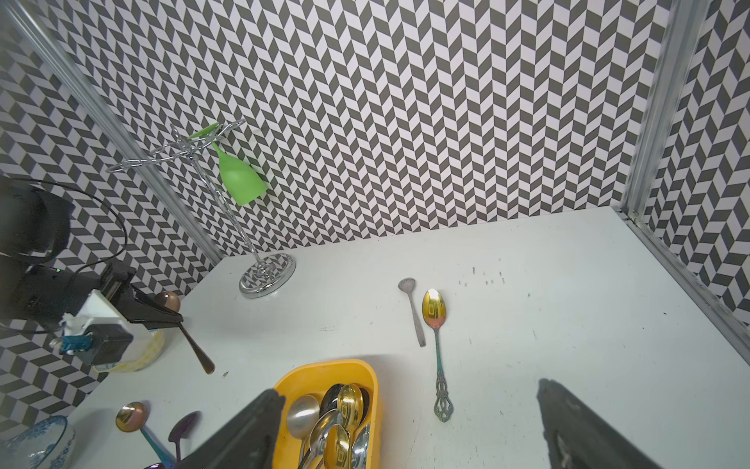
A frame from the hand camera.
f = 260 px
The arm's lateral step to align the jaws with the gold spoon seen at (433, 305) is 6.5 centimetres to the right.
The gold spoon seen at (433, 305) lies at roughly 46.6 centimetres from the camera.
